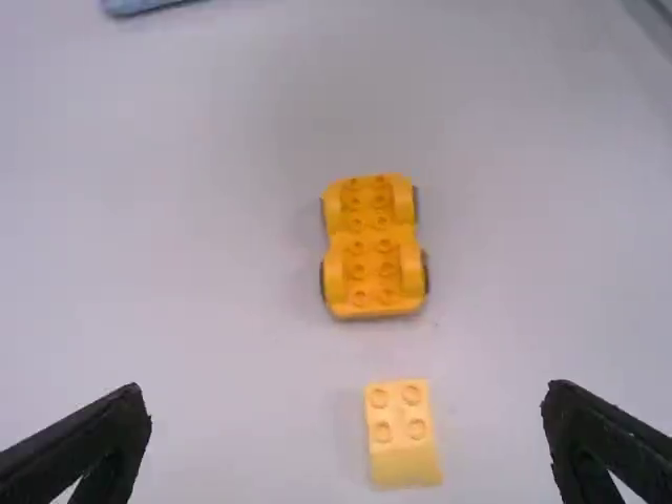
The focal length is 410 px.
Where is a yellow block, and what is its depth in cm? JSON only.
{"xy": [374, 268], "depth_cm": 23.5}
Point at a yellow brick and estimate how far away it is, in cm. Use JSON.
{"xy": [402, 445], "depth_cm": 19.1}
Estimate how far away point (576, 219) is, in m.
0.26
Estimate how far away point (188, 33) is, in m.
0.42
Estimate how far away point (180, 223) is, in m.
0.30
